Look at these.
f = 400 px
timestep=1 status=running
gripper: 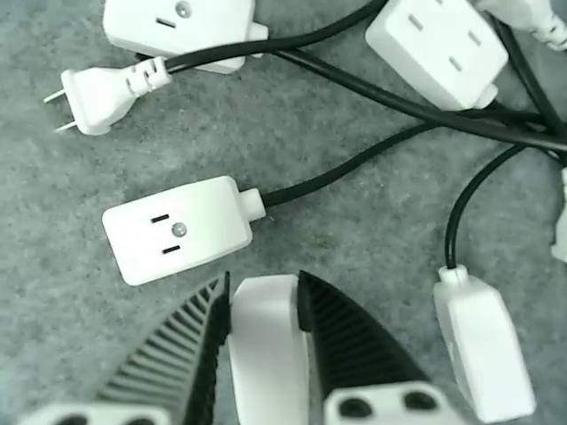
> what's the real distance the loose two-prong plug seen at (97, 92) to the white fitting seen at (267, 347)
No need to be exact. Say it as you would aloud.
Eleven centimetres
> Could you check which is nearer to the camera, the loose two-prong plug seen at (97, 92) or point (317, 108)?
The loose two-prong plug seen at (97, 92)
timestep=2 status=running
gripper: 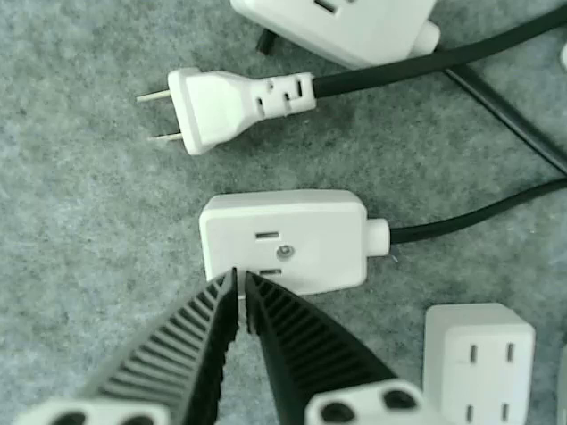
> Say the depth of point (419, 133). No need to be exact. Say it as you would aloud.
Thirteen centimetres
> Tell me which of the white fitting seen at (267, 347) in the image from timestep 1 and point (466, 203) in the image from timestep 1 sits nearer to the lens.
The white fitting seen at (267, 347) in the image from timestep 1
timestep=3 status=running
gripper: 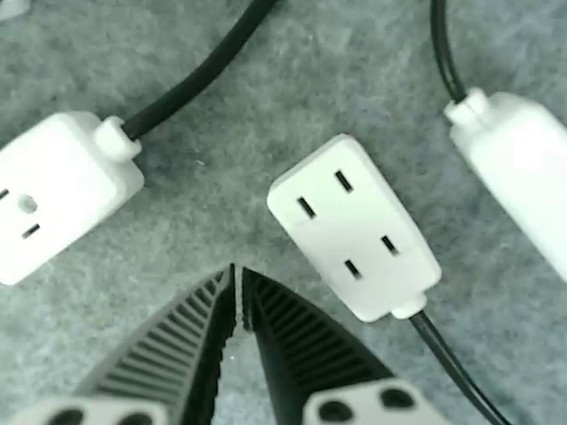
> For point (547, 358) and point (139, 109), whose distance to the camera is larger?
Point (547, 358)
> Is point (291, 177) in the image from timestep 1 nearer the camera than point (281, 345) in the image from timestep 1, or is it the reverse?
Point (281, 345) in the image from timestep 1
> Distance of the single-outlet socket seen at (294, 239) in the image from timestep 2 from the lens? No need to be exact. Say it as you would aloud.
Twelve centimetres
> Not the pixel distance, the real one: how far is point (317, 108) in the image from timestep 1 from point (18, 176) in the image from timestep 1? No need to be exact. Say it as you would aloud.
Twelve centimetres
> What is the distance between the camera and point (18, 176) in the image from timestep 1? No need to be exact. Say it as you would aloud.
Sixteen centimetres
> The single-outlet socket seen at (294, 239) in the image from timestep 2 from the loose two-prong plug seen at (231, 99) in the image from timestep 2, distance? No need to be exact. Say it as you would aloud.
Four centimetres
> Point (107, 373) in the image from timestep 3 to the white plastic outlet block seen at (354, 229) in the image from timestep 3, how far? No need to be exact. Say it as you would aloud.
Seven centimetres
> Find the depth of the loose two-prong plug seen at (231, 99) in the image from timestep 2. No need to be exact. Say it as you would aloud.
Eleven centimetres
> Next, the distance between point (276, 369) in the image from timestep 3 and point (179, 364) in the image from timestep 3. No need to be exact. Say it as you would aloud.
Two centimetres
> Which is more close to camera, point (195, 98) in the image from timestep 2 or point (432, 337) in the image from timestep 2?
Point (195, 98) in the image from timestep 2
